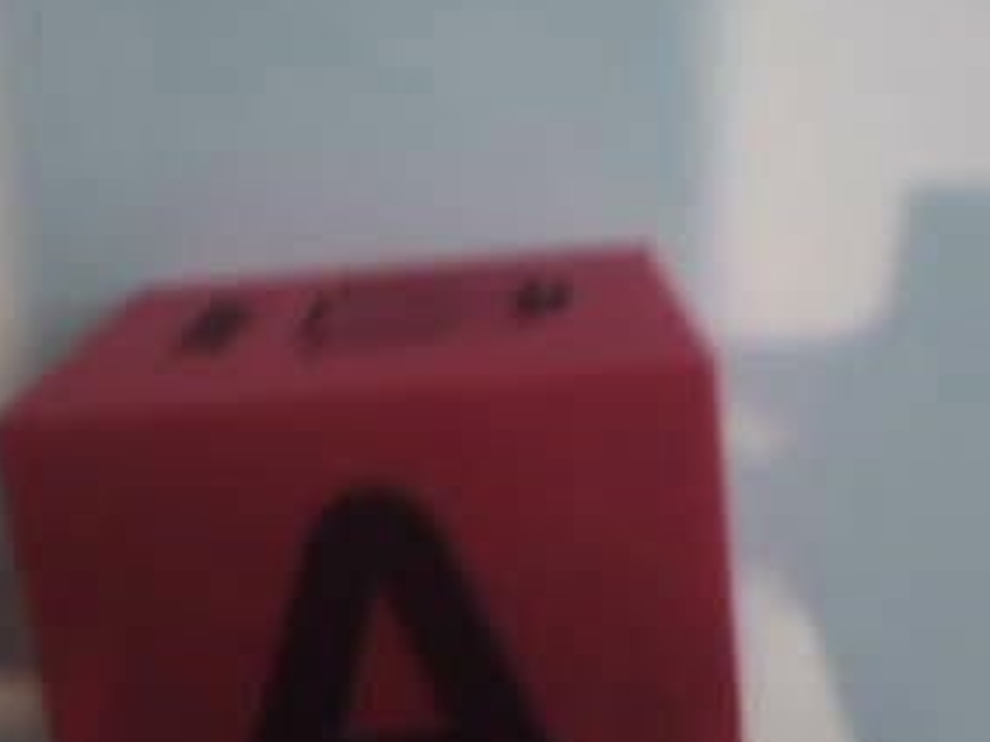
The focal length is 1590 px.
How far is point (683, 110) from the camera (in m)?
0.154
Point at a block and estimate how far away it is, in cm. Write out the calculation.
Pixel: (369, 533)
Endpoints: (44, 673), (728, 614)
Apparent size = sqrt((728 - 44)^2 + (673 - 614)^2) = 687 px
Physical size ≈ 4.8 cm
Distance from the camera = focal length * physical size / apparent size = 1590 * 4.8 / 687 = 11.1 cm
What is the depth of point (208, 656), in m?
0.111
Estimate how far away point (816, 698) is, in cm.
16.9
